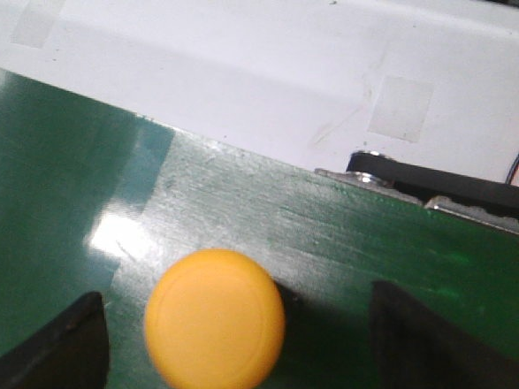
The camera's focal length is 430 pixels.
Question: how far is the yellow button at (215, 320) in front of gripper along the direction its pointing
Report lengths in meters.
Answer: About 0.005 m along the axis.

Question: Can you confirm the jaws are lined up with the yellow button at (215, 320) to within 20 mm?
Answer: Yes

